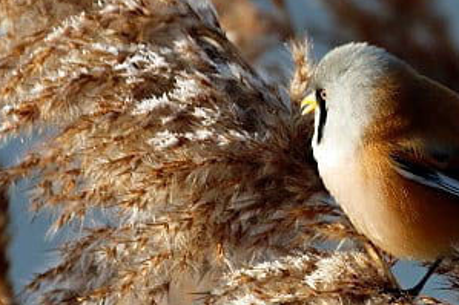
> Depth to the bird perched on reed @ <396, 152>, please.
531 mm
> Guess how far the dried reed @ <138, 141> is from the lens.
511 mm
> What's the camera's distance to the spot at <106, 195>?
516 mm
